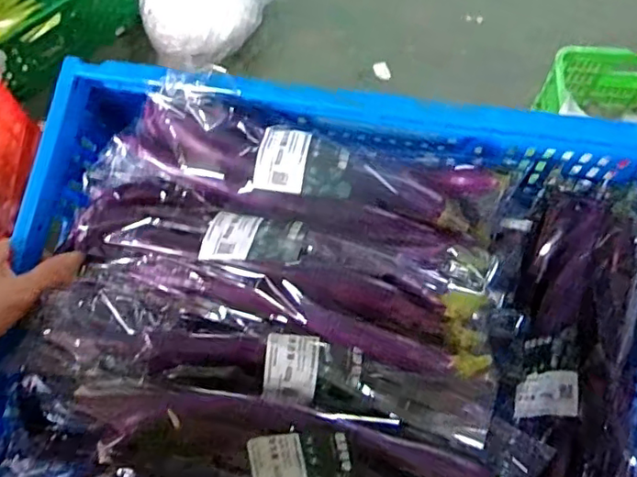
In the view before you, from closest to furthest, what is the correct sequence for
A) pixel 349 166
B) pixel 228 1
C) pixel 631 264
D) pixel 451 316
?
1. pixel 451 316
2. pixel 349 166
3. pixel 631 264
4. pixel 228 1

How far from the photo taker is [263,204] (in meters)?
0.485

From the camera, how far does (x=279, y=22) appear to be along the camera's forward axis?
79.12 inches

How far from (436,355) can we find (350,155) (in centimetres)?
17.6

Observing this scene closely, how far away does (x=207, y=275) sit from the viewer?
455 mm

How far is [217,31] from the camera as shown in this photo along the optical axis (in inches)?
68.66

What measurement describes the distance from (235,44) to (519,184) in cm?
143.6

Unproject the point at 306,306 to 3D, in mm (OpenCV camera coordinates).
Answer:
(-10, 52, 442)

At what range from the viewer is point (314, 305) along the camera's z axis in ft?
1.453

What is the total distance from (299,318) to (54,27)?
5.615 feet

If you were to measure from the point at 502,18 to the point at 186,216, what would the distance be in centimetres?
183.8

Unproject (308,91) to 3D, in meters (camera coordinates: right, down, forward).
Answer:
(-0.008, -0.130, 0.507)

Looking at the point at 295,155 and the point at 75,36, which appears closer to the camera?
the point at 295,155

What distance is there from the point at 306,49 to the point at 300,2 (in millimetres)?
237

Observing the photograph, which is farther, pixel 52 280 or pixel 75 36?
pixel 75 36

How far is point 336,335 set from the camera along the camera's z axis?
1.469 ft

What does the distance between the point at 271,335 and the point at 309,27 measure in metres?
1.770

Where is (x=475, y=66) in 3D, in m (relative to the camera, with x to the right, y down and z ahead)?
(0.511, -0.558, 1.870)

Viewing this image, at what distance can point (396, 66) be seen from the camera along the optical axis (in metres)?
1.936

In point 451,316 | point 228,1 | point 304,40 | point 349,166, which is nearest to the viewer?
point 451,316

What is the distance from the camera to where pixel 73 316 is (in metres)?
0.470

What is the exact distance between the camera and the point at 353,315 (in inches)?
17.59

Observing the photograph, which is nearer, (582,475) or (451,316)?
(451,316)
